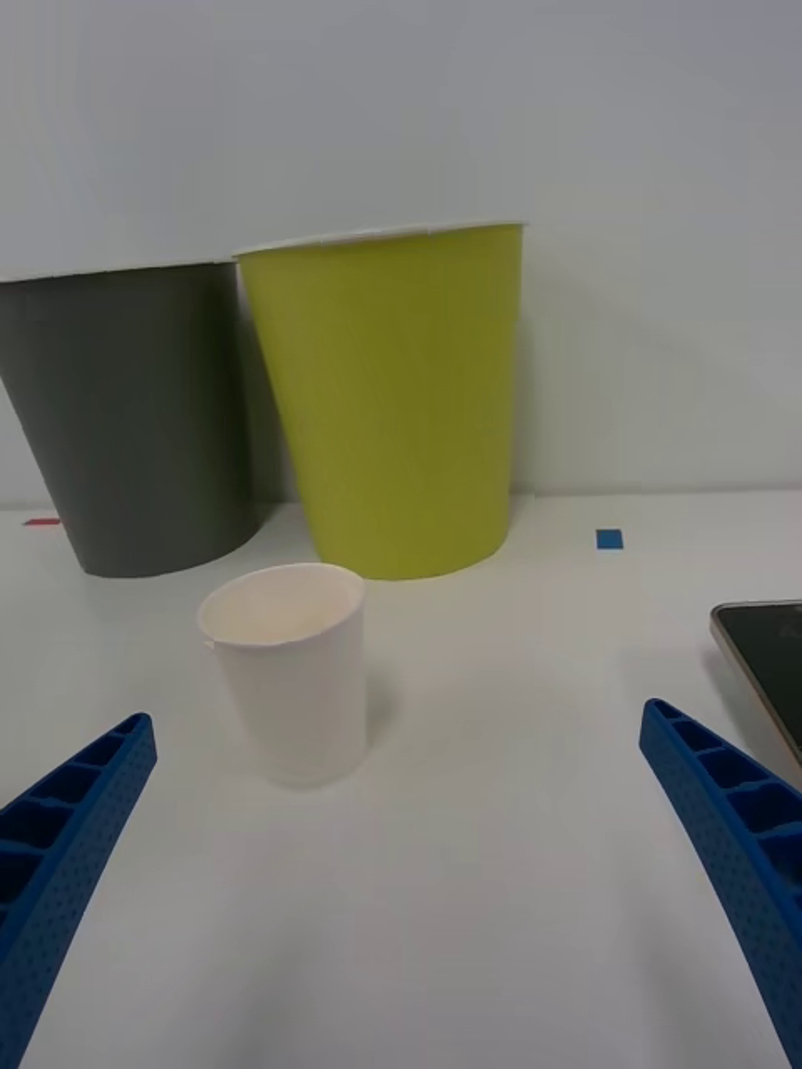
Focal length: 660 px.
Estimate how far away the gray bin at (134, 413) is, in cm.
49.2
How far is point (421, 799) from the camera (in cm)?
27.8
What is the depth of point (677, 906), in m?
0.221
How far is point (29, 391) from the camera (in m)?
0.463
